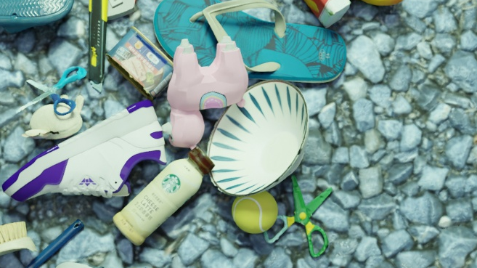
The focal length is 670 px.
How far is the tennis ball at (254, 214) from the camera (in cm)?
95.3
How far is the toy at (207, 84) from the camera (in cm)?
94.6
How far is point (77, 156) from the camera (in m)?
0.91
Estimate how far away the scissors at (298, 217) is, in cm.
98.0
